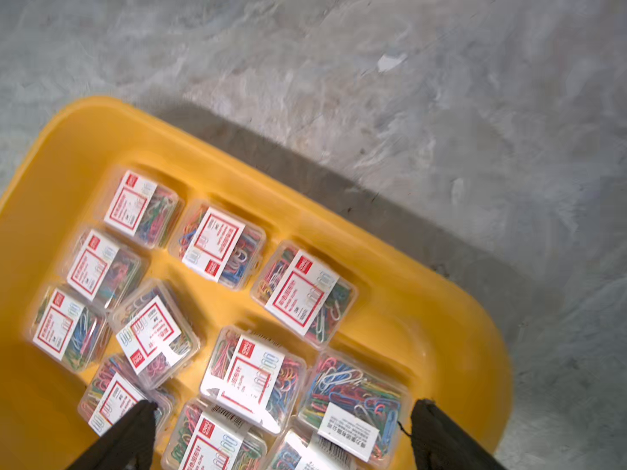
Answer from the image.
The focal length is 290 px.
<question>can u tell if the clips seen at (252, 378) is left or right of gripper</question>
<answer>Left.</answer>
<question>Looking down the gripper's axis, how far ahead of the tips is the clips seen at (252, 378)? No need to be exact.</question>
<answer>Roughly 0.09 m.</answer>
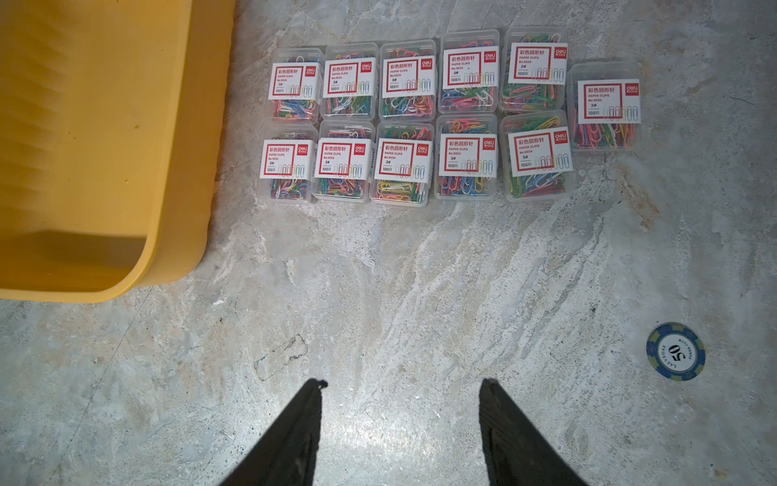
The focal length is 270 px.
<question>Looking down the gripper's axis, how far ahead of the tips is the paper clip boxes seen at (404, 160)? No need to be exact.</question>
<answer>Roughly 0.18 m.</answer>
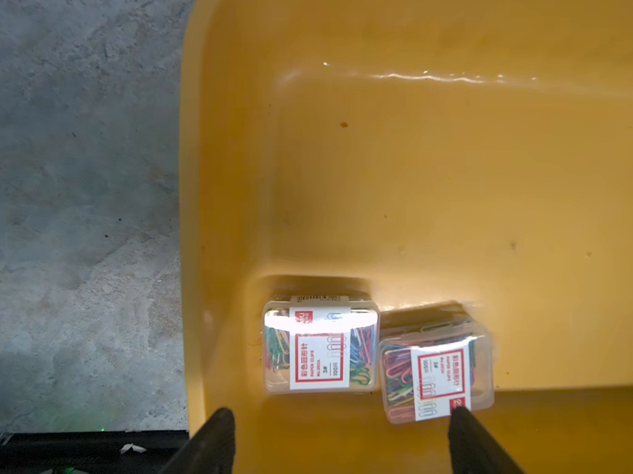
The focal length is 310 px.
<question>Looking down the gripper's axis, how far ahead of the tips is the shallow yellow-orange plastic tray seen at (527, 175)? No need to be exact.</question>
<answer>Roughly 0.14 m.</answer>
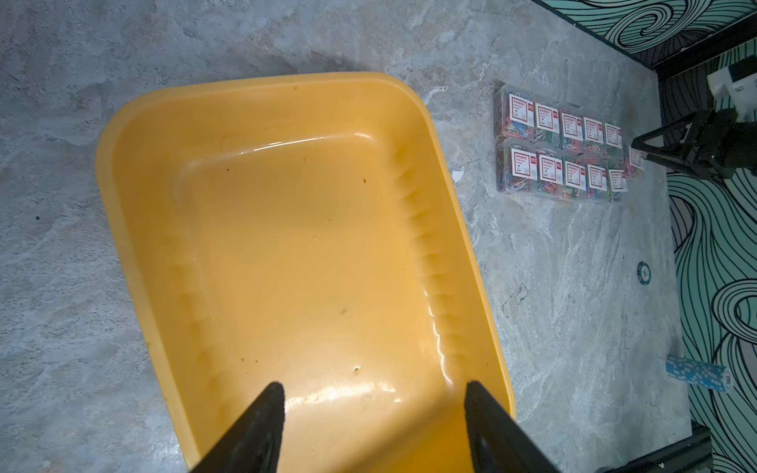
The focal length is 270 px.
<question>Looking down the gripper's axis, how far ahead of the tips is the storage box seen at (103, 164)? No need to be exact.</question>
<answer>Roughly 0.10 m.</answer>
